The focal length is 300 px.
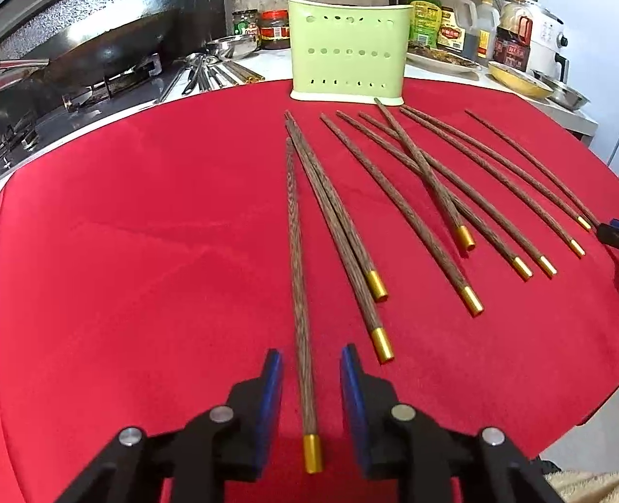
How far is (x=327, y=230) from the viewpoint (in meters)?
0.186

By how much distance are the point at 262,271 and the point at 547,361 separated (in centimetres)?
17.3

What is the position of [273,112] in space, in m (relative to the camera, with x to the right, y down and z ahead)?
(-0.040, -0.158, 0.315)

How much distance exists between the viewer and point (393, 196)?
0.203 meters

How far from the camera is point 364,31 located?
10.61 inches

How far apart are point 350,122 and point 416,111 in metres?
0.097

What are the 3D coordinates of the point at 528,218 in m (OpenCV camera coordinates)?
(0.180, -0.033, 0.199)

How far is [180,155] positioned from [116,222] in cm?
9.5

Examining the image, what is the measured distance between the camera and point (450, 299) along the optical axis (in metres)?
0.151

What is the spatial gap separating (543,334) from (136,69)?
2.529ft

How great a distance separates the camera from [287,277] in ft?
0.534

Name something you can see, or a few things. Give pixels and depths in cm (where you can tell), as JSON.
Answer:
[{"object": "green utensil holder", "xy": [348, 49], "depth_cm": 29.2}, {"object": "wok", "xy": [106, 45]}, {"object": "red cloth", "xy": [115, 274], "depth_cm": 16.7}]

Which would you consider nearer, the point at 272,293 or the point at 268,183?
the point at 272,293

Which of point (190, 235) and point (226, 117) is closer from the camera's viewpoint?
point (190, 235)

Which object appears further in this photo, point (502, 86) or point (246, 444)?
point (502, 86)

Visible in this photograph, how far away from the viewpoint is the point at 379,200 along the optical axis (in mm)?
205

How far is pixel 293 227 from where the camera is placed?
0.609 ft

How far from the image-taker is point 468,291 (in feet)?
0.485
